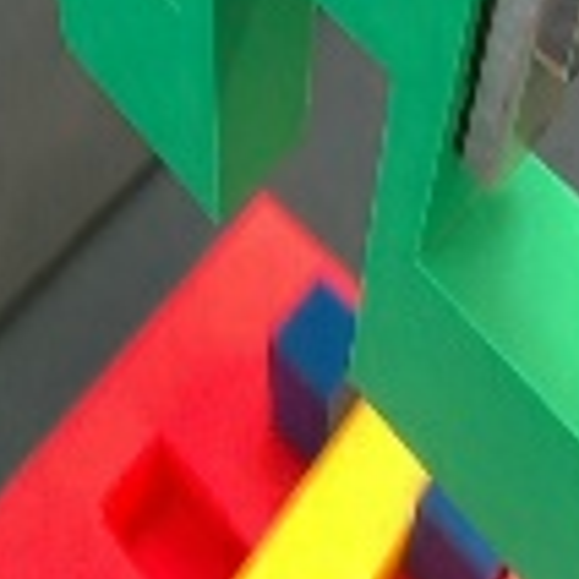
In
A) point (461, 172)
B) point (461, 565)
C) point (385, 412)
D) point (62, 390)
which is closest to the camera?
point (461, 172)

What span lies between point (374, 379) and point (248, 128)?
0.05 metres

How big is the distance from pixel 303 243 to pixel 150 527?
0.12 m

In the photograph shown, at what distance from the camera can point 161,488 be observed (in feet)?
1.29

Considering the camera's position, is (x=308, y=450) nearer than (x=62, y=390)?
Yes

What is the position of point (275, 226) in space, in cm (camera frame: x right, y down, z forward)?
(-0.6, -2.3, 40.9)

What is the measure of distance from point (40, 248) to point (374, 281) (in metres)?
0.32

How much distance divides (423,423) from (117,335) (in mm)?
293

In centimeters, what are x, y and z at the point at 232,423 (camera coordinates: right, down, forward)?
(-2.4, 4.2, 36.9)

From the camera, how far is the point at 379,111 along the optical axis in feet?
1.68

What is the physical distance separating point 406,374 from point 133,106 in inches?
3.49

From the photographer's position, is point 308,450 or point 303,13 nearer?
point 303,13

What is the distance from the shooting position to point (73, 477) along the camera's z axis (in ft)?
1.18

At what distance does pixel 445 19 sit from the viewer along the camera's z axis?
0.12 m

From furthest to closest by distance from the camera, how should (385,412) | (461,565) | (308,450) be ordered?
(308,450) → (461,565) → (385,412)

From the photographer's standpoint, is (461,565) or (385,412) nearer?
(385,412)

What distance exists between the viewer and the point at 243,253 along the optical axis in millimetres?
403

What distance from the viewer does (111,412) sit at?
1.219 feet

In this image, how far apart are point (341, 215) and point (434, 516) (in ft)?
0.67

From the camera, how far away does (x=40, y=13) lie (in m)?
0.44

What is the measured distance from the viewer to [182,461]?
36.4cm

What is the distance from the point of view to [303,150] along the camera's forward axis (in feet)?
1.63

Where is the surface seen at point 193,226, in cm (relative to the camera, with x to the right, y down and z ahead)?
(-5.3, -2.7, 47.7)
